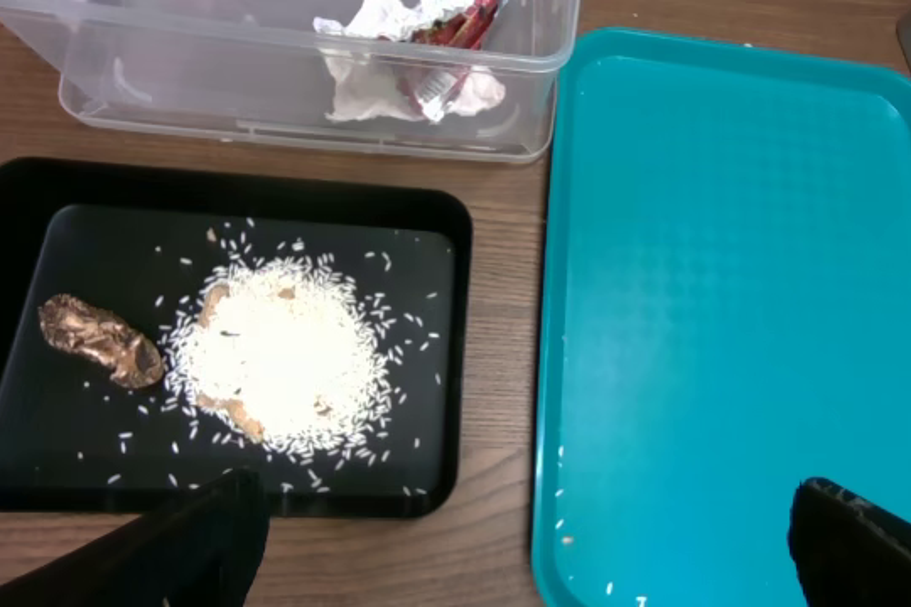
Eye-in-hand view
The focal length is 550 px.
Operator: Planning a pinch grasp on the brown scrap seen at (x=100, y=341): how wide is it?
Options: 3 cm | 5 cm
Robot: 3 cm
Operator: what depth is the brown scrap seen at (x=100, y=341) at
Options: 29 cm | 8 cm | 15 cm | 57 cm
Robot: 29 cm
